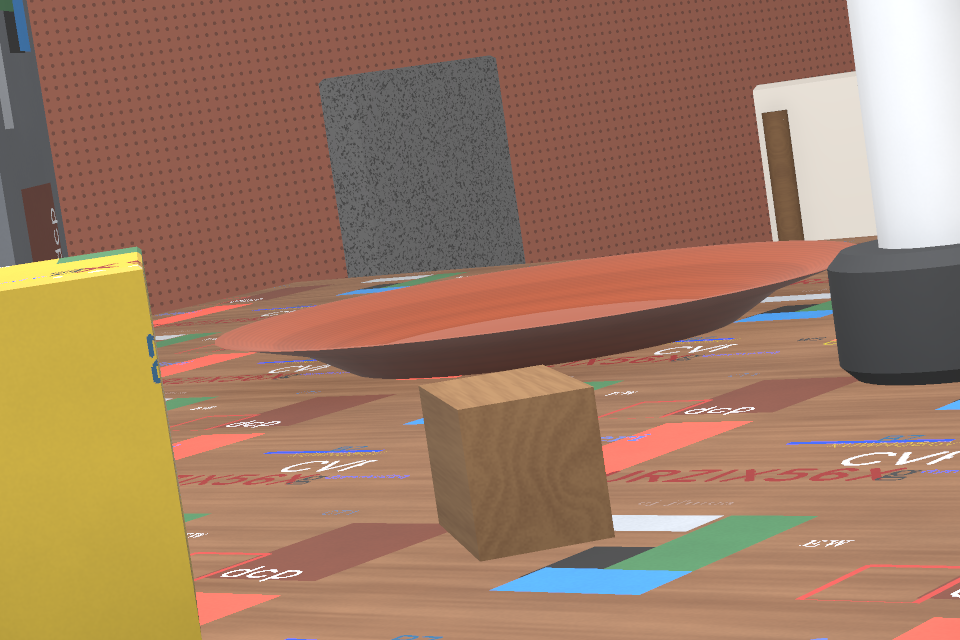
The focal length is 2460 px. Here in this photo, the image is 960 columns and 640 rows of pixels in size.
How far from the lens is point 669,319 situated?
793 millimetres

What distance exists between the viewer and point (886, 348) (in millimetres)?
645

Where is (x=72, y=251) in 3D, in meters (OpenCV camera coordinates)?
(-0.720, -0.121, 4.337)

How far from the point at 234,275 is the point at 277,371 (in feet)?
11.926

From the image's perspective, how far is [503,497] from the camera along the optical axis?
1.630 feet

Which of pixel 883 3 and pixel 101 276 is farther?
pixel 883 3

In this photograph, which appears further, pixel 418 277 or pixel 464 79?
pixel 464 79

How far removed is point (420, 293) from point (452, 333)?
5.9 centimetres

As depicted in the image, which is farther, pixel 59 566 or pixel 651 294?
pixel 651 294

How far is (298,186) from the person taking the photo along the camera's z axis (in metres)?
4.592

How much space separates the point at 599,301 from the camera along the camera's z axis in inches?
36.78

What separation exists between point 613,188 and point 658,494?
447.5 centimetres

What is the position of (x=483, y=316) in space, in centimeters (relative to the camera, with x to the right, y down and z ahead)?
(0.1, -0.1, 93.7)

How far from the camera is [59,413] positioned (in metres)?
0.449

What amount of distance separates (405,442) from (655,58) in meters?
4.438

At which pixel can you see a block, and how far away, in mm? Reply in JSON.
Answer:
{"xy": [517, 461], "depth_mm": 497}

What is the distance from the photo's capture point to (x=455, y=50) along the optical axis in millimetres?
4786

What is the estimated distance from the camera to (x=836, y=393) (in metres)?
0.651
